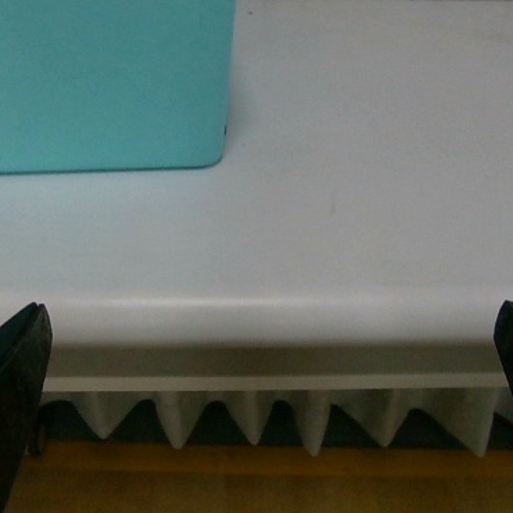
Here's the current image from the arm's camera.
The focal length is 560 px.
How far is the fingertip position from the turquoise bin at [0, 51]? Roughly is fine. Something like 8 in.
